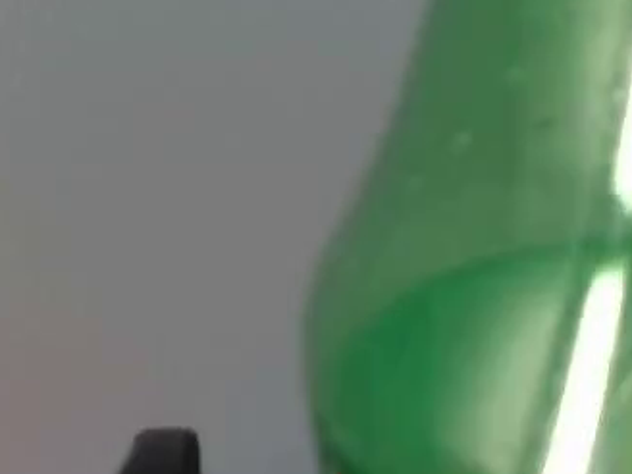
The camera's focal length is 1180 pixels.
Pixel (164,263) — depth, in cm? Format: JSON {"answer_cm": 29.1}
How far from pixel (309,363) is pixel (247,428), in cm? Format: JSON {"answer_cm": 2.5}
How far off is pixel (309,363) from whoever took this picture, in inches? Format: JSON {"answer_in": 12.9}
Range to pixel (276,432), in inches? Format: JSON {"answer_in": 13.0}
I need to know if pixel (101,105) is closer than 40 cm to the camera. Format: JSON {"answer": true}
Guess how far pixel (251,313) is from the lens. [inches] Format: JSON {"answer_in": 12.2}
